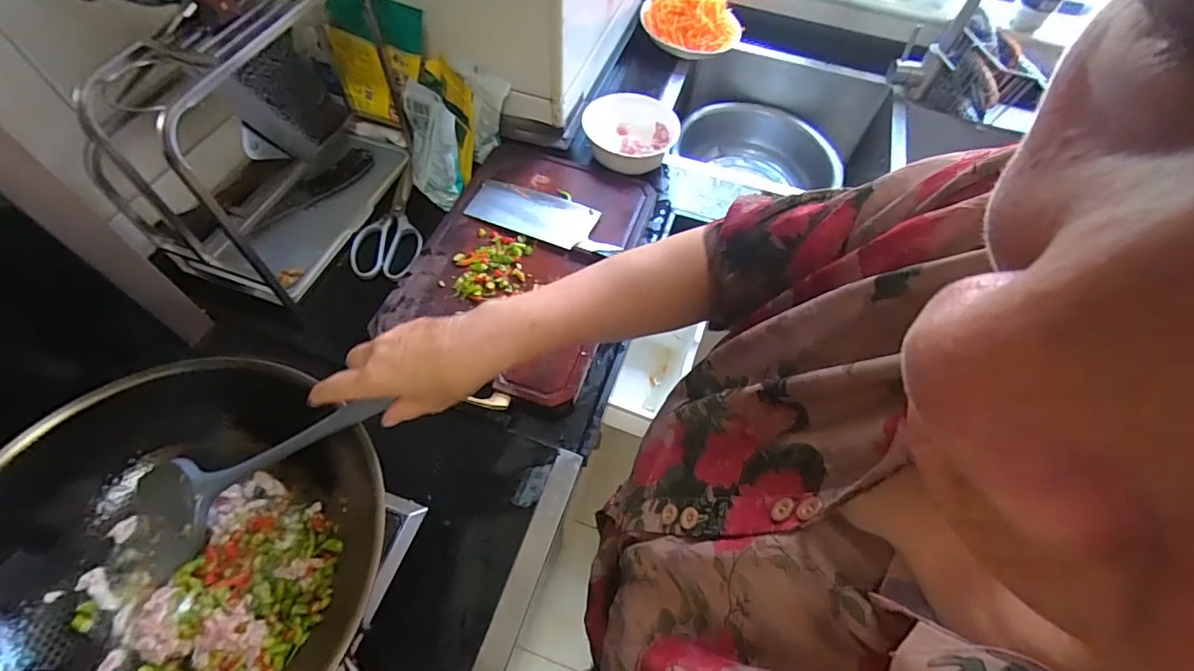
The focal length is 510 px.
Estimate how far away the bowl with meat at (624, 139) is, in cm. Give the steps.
Edge pixels: (582, 129), (680, 129)
Physical size ≈ 15.7 cm
Apparent size = 680 - 582 = 98 px
Distance from the camera = focal length * physical size / apparent size = 510 * 15.7 / 98 = 81.7 cm
